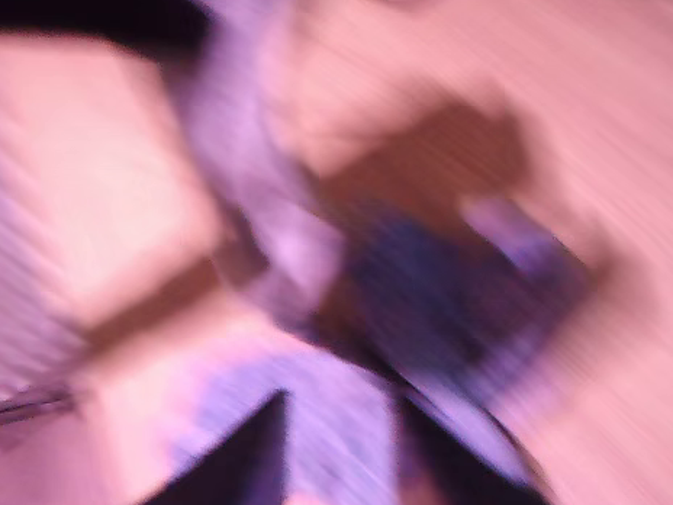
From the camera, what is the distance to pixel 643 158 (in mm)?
343

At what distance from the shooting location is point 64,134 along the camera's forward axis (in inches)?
21.49

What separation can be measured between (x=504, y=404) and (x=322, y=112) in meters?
0.236

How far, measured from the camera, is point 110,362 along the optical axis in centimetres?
39.9

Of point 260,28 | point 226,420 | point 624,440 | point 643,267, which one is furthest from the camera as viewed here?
point 226,420

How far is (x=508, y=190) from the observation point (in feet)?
1.187

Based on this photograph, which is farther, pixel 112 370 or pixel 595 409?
pixel 112 370

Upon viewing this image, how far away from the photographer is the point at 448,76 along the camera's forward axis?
421mm

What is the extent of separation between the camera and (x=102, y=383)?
39.3cm

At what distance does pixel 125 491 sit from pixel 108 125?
301 mm

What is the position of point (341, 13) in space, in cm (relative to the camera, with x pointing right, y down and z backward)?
(0.4, -17.6, -49.3)

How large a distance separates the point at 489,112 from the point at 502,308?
13.3 cm

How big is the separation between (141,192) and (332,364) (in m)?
0.216

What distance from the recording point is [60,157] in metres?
0.530

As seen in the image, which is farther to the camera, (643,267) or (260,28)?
(643,267)

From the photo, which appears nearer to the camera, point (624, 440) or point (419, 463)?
point (419, 463)

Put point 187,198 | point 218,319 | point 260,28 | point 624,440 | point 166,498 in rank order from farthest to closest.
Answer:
point 187,198 → point 218,319 → point 624,440 → point 260,28 → point 166,498

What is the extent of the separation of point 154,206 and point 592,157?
28.4cm

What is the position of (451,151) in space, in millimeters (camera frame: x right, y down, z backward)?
(68, -59, -390)

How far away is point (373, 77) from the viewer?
44.6 centimetres

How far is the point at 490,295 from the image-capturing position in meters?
0.327

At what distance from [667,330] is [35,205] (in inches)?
17.47

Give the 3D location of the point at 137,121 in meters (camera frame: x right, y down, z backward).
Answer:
(-0.157, -0.103, -0.518)
